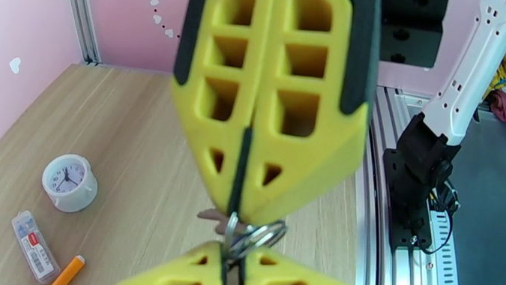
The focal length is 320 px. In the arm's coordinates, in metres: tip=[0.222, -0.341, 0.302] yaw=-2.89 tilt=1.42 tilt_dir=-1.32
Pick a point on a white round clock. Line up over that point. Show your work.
White round clock: at (70, 183)
Going straight down, the gripper lands at: (240, 253)
Offset right in the image ≈ -0.256 m
Offset up in the image ≈ 0.223 m
Image right, in the arm's axes = (cos(yaw), sin(yaw)) = (cos(-2.89), sin(-2.89)) = (-0.969, -0.249)
Image up, in the arm's axes = (-sin(yaw), cos(yaw)) = (0.249, -0.969)
Move = offset right × image right + offset up × image up = -0.256 × (-0.969, -0.249) + 0.223 × (0.249, -0.969) = (0.304, -0.152) m
Goal = tip + move = (0.222, -0.341) + (0.304, -0.152) = (0.526, -0.493) m
Length of the move = √(0.304² + (-0.152)²) = 0.340 m
Lined up already (within 0.02 m)? 0.340 ≥ 0.02, so no
